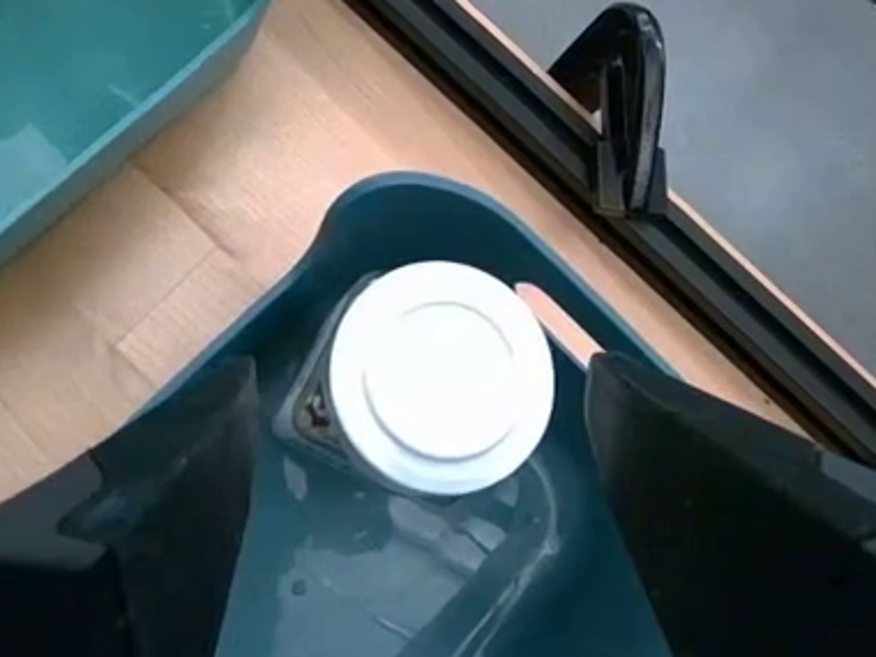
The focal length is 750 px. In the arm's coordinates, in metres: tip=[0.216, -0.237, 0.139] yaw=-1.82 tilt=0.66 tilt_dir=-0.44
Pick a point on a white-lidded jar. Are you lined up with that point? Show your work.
White-lidded jar: at (443, 372)
Going straight down, the gripper lands at: (376, 415)
Offset right in the image ≈ 0.012 m
Offset up in the image ≈ 0.008 m
Image right, in the arm's axes = (cos(yaw), sin(yaw)) = (cos(-1.82), sin(-1.82)) = (-0.247, -0.969)
Image up, in the arm's axes = (-sin(yaw), cos(yaw)) = (0.969, -0.247)
Move = offset right * image right + offset up * image up = 0.012 * (-0.247, -0.969) + 0.008 * (0.969, -0.247) = (0.005, -0.014) m
Goal = tip + move = (0.216, -0.237) + (0.005, -0.014) = (0.221, -0.251) m
Distance to move = sqrt(0.005^2 + (-0.014)^2) = 0.015 m
Lined up (within 0.02 m)? 0.015 < 0.02, so yes
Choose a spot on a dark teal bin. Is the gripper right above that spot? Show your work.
Dark teal bin: at (280, 291)
Going straight down, the gripper lands at: (376, 415)
Offset right in the image ≈ -0.016 m
Offset up in the image ≈ 0.037 m
Image right, in the arm's axes = (cos(yaw), sin(yaw)) = (cos(-1.82), sin(-1.82)) = (-0.247, -0.969)
Image up, in the arm's axes = (-sin(yaw), cos(yaw)) = (0.969, -0.247)
Move = offset right * image right + offset up * image up = -0.016 * (-0.247, -0.969) + 0.037 * (0.969, -0.247) = (0.040, 0.006) m
Goal = tip + move = (0.216, -0.237) + (0.040, 0.006) = (0.256, -0.231) m
Distance to move = sqrt(0.040^2 + 0.006^2) = 0.040 m
Lined up (within 0.02 m)? 0.040 >= 0.02, so no
